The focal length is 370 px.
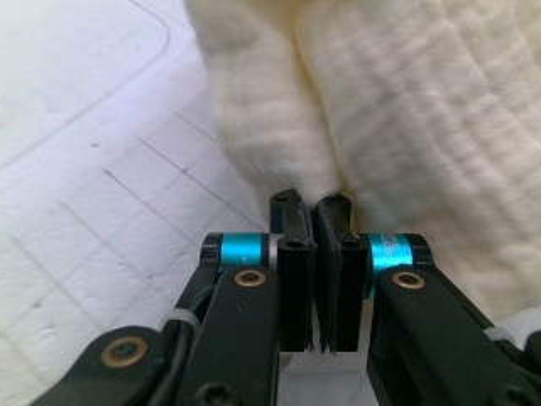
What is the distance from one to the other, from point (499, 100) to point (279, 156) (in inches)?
2.05

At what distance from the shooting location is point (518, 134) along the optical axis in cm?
8.2

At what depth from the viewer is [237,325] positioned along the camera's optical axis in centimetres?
5.8

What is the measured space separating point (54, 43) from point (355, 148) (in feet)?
0.57

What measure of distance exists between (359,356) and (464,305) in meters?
0.05

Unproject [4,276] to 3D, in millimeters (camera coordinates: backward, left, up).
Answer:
(-120, 88, -24)

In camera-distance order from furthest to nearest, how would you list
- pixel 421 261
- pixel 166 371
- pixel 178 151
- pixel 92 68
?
pixel 92 68, pixel 178 151, pixel 421 261, pixel 166 371

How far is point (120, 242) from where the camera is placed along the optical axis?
0.423 ft

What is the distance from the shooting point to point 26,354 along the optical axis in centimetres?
10.8

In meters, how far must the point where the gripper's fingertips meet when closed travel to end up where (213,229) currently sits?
0.04

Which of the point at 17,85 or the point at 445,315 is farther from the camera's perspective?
the point at 17,85

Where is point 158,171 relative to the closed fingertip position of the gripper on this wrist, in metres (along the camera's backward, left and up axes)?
(-0.034, 0.055, 0.019)

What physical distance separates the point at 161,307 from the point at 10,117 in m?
0.11

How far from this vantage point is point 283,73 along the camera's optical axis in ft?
0.32

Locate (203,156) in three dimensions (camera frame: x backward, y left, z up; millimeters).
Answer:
(-154, 28, 20)

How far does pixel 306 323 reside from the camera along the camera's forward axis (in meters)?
0.08

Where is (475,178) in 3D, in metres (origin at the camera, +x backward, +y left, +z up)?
(-0.082, -0.046, 0.006)

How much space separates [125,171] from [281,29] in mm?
85

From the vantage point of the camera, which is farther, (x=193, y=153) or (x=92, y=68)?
(x=92, y=68)

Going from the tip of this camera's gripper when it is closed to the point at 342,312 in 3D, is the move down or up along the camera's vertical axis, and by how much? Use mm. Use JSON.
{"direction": "down", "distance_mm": 18}

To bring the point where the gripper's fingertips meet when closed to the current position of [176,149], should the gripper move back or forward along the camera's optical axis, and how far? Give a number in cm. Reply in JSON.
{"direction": "forward", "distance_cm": 4.1}

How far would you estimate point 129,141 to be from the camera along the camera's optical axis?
153mm

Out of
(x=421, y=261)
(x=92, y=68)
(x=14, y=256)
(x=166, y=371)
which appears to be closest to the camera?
(x=166, y=371)

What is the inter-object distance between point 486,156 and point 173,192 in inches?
4.17

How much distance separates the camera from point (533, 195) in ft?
0.27

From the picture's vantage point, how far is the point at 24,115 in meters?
0.16

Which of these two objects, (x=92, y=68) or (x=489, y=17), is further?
(x=92, y=68)
